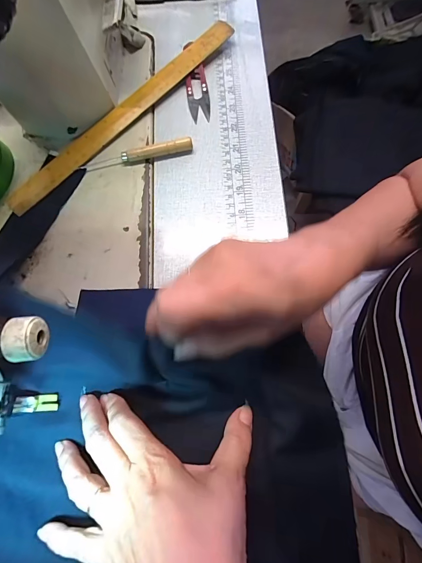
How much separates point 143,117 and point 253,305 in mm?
263

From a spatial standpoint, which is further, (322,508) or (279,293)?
(322,508)

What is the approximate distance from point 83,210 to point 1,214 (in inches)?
3.29

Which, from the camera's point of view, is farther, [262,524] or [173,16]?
[173,16]

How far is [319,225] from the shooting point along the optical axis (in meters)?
0.23

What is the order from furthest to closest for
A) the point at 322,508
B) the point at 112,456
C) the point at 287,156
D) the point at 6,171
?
1. the point at 287,156
2. the point at 6,171
3. the point at 322,508
4. the point at 112,456

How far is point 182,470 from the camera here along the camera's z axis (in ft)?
0.64

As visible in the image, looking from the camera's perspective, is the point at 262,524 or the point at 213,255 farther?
the point at 262,524

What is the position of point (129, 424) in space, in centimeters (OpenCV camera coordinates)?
(-5.4, 9.4, 20.9)

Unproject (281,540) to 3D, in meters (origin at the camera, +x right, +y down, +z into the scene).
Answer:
(0.048, 0.175, 0.216)

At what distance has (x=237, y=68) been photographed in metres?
0.34

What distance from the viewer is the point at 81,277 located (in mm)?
280

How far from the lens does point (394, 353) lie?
26.1 centimetres

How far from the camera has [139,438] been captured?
204 millimetres

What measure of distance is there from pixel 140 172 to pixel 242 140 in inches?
4.31

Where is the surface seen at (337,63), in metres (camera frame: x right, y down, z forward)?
(0.322, -0.558, 0.763)

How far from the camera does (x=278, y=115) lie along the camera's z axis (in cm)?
82.4

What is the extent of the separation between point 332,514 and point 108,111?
16.08 inches

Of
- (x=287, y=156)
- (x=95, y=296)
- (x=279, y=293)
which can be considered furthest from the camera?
(x=287, y=156)

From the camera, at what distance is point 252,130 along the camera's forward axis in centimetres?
31.4

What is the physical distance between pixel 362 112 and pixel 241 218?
67.0cm

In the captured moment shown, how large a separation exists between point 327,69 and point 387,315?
0.77 m

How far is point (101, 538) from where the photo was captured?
0.19m
